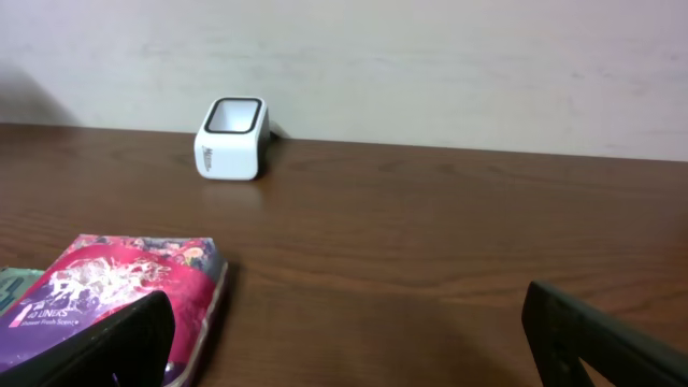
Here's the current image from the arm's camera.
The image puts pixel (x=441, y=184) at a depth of 49.4 cm.
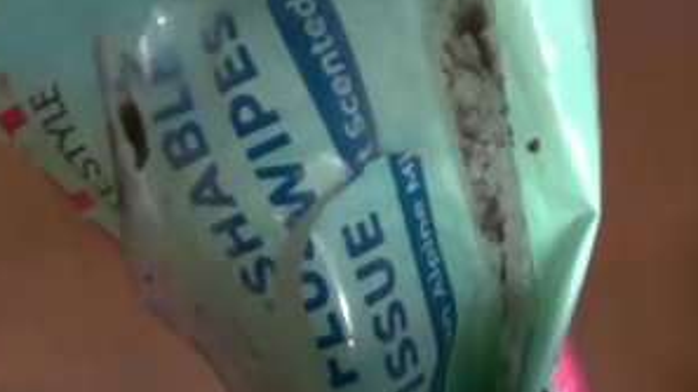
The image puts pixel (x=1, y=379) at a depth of 41.1 cm.
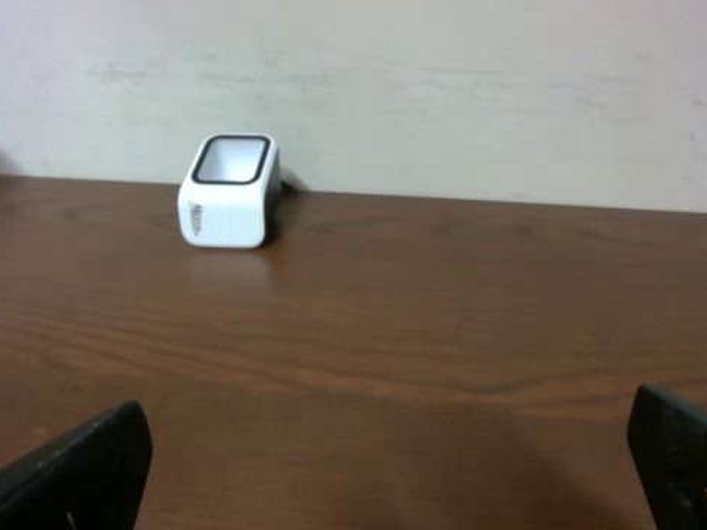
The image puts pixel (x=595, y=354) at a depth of 35.3 cm.
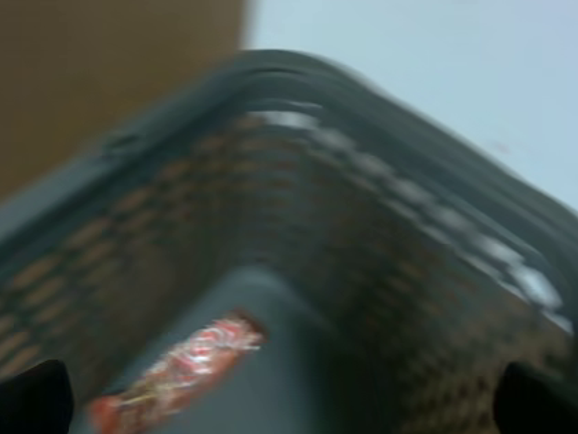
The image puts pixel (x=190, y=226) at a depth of 37.9 cm.
